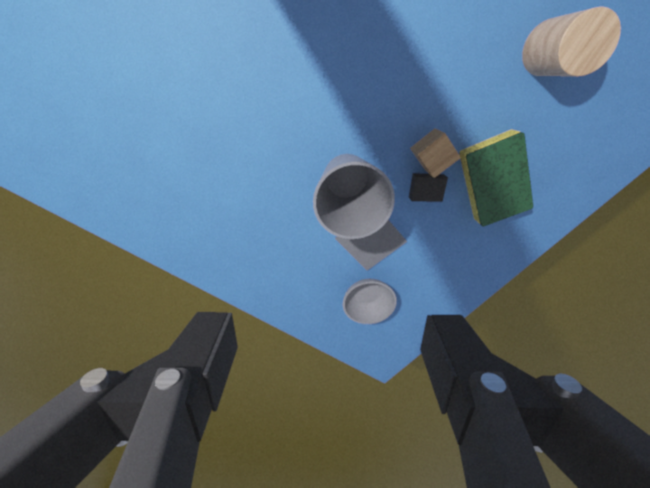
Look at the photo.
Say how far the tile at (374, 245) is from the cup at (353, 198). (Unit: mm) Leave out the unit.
83
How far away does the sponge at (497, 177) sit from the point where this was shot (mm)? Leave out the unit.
387
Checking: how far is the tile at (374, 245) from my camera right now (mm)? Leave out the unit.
456
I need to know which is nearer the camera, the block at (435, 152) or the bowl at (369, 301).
block
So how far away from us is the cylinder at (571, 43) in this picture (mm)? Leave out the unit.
291
